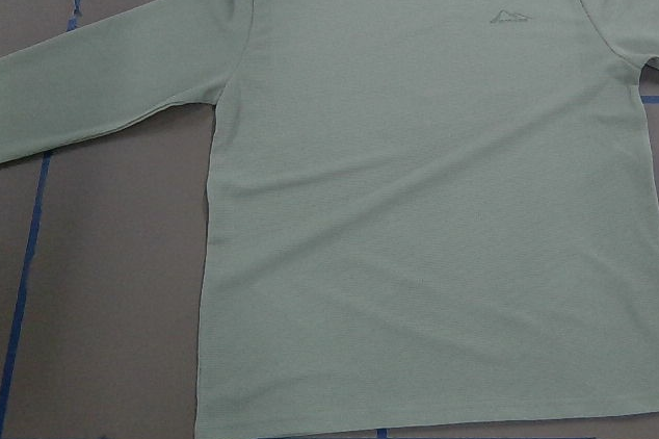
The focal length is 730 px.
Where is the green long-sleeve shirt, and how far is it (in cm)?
(432, 205), 85.2 cm
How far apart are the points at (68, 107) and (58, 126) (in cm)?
2.6
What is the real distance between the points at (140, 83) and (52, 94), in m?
0.11
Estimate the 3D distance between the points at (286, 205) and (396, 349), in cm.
21.0
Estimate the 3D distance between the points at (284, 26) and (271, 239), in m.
0.28
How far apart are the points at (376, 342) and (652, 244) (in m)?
0.33
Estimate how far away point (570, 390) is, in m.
0.78
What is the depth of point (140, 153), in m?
0.87
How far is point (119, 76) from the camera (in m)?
0.90
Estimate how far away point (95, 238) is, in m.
0.83
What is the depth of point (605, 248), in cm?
82.9
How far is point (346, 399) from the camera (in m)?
0.77
